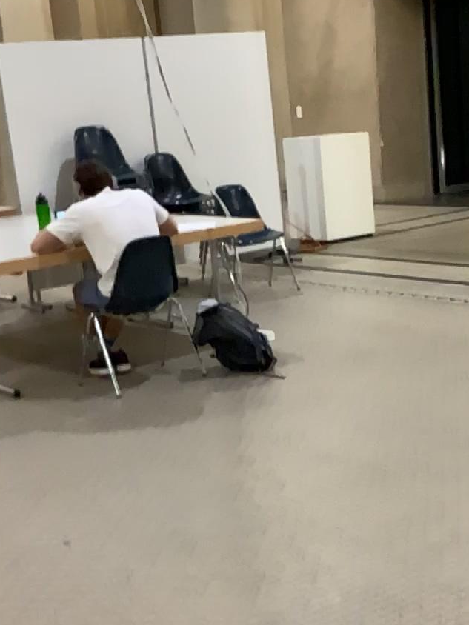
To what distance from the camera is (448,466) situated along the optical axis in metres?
4.56

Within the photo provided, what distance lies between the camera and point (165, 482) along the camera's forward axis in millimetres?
4673

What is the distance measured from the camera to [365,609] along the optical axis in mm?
3356

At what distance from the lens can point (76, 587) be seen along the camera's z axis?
3721 millimetres
